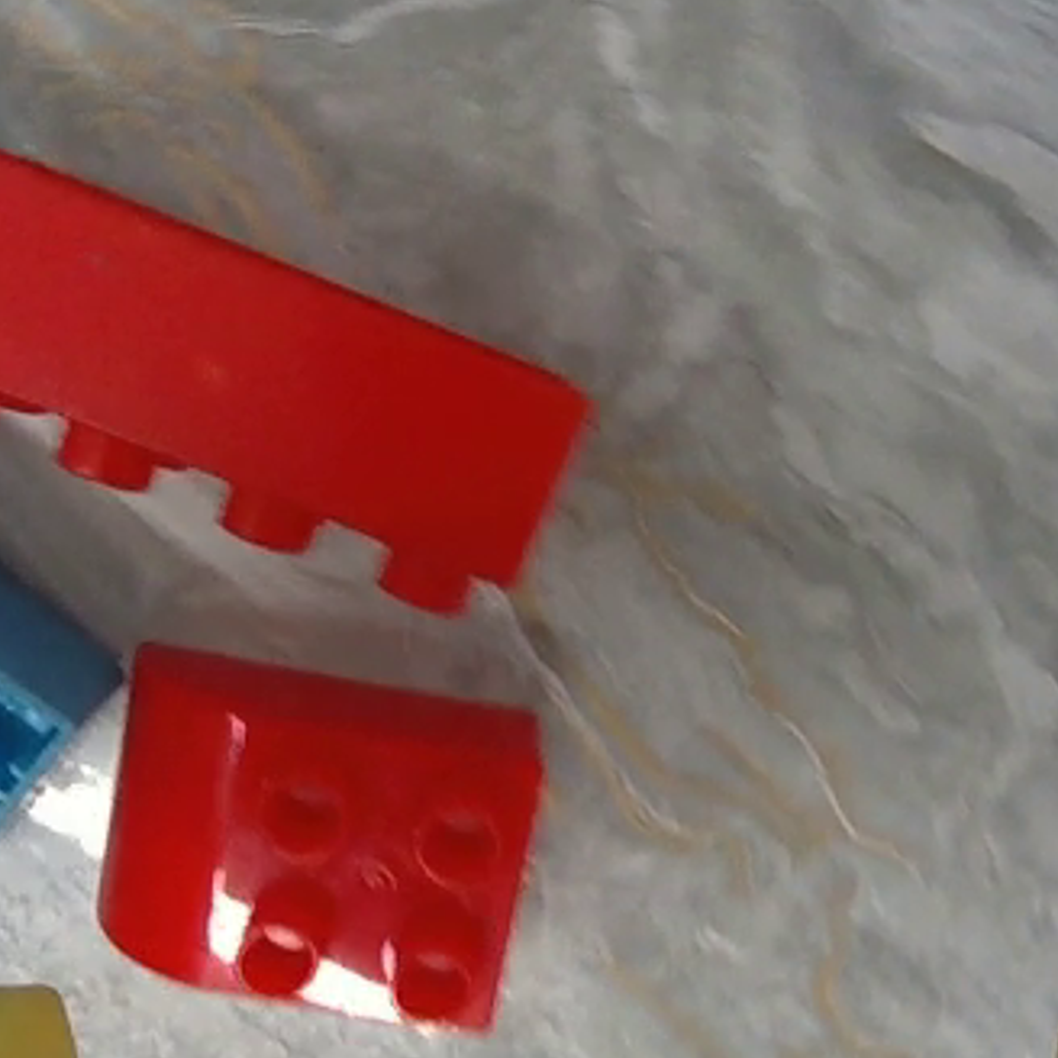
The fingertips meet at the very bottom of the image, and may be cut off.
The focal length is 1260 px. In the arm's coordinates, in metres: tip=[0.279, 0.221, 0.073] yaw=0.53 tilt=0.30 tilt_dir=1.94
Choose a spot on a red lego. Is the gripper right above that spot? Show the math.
Red lego: pixel (324, 830)
Going straight down, the gripper lands at: (544, 836)
Error right in the picture ≈ -0.023 m
Error up in the picture ≈ 0.002 m
Picture right, in the arm's axes = (cos(yaw), sin(yaw)) = (cos(0.53), sin(0.53)) = (0.863, 0.506)
Picture up, in the arm's axes = (-sin(yaw), cos(yaw)) = (-0.506, 0.863)
Move = error right · picture right + error up · picture up = -0.023 · (0.863, 0.506) + 0.002 · (-0.506, 0.863) = (-0.021, -0.010) m
Target = tip + move = (0.279, 0.221) + (-0.021, -0.010) = (0.258, 0.211) m
Distance to move = √((-0.021)² + (-0.010)²) = 0.023 m
Lined up (within 0.02 m)? 0.023 ≥ 0.02, so no
